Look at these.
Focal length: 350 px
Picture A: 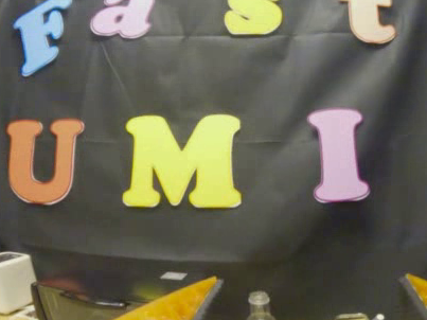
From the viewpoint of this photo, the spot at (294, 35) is 1.075 meters away.
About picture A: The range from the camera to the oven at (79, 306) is 0.634 meters.
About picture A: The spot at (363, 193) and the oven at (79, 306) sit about 0.830 meters from each other.
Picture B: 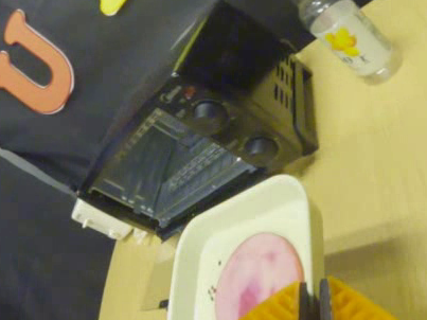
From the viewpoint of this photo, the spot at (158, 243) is 0.692 meters away.
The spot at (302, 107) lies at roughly 0.431 meters from the camera.
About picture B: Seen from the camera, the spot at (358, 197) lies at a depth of 0.304 meters.
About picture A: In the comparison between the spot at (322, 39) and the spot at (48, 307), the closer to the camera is the spot at (48, 307).
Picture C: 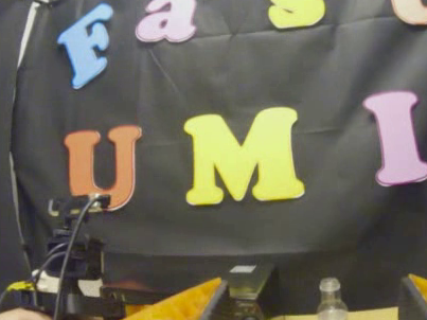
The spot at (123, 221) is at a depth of 1.131 meters.
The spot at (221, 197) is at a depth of 1.046 meters.
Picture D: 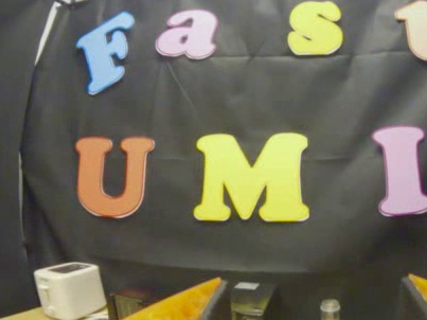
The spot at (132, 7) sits 1.390 meters from the camera.
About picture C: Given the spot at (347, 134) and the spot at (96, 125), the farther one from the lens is the spot at (96, 125).
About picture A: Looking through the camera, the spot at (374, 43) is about 1.010 meters away.
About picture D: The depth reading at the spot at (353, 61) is 1.063 meters.
